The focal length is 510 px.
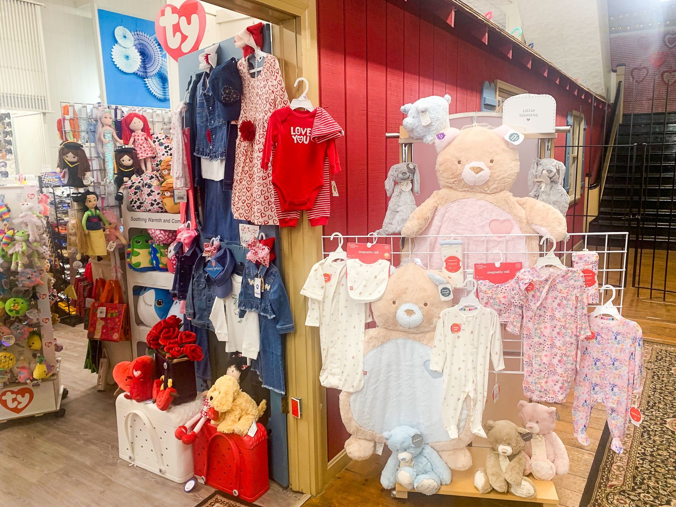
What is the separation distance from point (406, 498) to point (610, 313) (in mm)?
1116

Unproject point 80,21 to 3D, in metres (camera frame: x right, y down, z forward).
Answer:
(-2.58, -2.33, 5.11)

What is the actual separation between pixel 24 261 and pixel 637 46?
27.5ft

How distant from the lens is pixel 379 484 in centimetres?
226

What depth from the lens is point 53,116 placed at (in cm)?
496

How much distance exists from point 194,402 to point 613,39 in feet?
26.3

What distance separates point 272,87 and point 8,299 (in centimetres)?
204

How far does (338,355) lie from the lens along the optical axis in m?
2.01

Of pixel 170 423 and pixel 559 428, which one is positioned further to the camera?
pixel 559 428

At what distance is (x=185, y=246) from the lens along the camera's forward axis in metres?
2.54

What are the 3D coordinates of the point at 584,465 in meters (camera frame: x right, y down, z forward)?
(1.16, 0.99, 2.37)

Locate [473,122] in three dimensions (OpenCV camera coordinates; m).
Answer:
(0.64, -0.61, 2.37)

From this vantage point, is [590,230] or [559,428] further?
[590,230]

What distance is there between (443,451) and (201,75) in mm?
1961

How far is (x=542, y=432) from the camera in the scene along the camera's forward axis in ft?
6.74

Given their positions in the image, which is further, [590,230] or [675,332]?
[590,230]

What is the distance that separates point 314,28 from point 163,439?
1915 millimetres

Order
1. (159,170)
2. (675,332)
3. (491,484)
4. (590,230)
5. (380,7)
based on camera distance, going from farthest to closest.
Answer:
(590,230), (675,332), (159,170), (380,7), (491,484)

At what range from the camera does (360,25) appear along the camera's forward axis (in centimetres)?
240

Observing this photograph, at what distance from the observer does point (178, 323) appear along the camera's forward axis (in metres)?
2.51

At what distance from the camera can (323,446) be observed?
2.22 meters

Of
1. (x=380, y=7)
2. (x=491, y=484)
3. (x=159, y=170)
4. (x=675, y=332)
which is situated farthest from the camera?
(x=675, y=332)

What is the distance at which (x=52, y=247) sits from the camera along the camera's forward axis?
14.5ft
